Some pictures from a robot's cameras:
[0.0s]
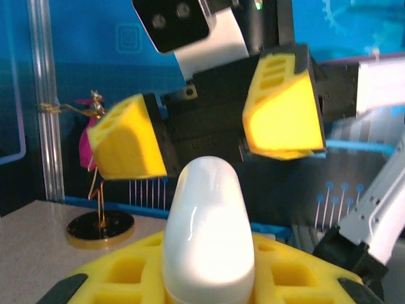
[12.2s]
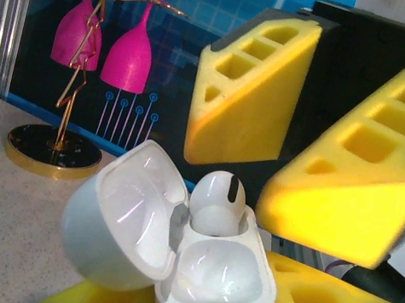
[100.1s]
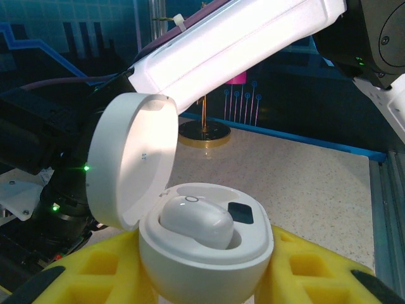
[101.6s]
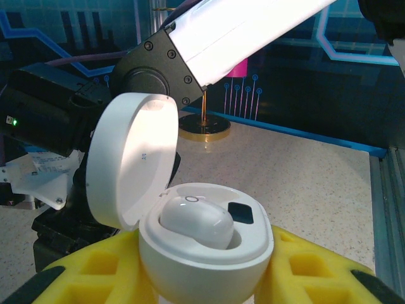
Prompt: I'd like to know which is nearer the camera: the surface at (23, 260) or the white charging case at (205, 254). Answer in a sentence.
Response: When the surface at (23, 260) and the white charging case at (205, 254) are compared by distance to the camera, the closer is the white charging case at (205, 254).

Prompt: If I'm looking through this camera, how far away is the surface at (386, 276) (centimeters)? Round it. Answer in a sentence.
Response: The camera sees the surface at (386, 276) at a depth of 32 centimetres.

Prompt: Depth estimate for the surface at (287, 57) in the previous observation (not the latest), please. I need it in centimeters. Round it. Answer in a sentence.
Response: The camera sees the surface at (287, 57) in the previous observation (not the latest) at a depth of 68 centimetres.

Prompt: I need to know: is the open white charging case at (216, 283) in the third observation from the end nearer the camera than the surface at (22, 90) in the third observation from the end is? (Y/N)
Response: Y

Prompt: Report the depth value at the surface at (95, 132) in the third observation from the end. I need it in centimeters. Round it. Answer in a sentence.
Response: The depth of the surface at (95, 132) in the third observation from the end is 75 centimetres.

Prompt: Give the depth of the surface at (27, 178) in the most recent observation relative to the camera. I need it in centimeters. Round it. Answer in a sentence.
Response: The distance from the camera to the surface at (27, 178) in the most recent observation comes out to 26 centimetres.

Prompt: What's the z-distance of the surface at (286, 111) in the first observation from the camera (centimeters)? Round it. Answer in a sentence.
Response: The estimated depth of the surface at (286, 111) in the first observation from the camera is 10 centimetres.

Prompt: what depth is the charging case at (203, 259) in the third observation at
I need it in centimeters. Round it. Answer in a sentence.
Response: The depth of the charging case at (203, 259) in the third observation is 6 centimetres.

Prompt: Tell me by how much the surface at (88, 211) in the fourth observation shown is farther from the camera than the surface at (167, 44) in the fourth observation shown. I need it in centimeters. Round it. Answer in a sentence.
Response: The additional distance from the camera to the surface at (88, 211) in the fourth observation shown, beyond the surface at (167, 44) in the fourth observation shown, is 6 centimetres.

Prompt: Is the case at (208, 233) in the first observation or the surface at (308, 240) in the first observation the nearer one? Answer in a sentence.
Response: Comparing how far the case at (208, 233) in the first observation and the surface at (308, 240) in the first observation are from the camera, the nearer is the case at (208, 233) in the first observation.

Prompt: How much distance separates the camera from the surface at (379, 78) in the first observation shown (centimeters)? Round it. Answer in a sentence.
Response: The depth of the surface at (379, 78) in the first observation shown is 28 centimetres.

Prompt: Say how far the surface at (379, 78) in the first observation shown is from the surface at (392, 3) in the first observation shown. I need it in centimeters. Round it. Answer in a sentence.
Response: Measured in 3D, the distance from the surface at (379, 78) in the first observation shown to the surface at (392, 3) in the first observation shown is 43 centimetres.

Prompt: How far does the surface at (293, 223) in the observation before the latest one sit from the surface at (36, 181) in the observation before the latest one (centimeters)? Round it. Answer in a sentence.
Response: The surface at (293, 223) in the observation before the latest one lies at a distance from the surface at (36, 181) in the observation before the latest one of about 51 centimetres.

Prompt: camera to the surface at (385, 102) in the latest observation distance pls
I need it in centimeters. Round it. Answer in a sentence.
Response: The estimated depth of the surface at (385, 102) in the latest observation from the camera is 60 centimetres.

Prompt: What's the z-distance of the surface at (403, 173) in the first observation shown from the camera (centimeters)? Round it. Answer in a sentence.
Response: The surface at (403, 173) in the first observation shown appears at a camera distance of 35 centimetres.

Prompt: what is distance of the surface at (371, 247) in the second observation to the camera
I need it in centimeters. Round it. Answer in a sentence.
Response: The image puts the surface at (371, 247) in the second observation at a depth of 8 centimetres.

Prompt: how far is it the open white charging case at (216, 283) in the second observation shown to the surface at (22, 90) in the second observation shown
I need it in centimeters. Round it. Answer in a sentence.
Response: The real-world distance between the open white charging case at (216, 283) in the second observation shown and the surface at (22, 90) in the second observation shown is approximately 83 centimetres.

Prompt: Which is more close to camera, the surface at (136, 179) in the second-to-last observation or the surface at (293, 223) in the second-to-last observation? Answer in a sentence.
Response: Comparing how far the surface at (136, 179) in the second-to-last observation and the surface at (293, 223) in the second-to-last observation are from the camera, the nearer is the surface at (136, 179) in the second-to-last observation.

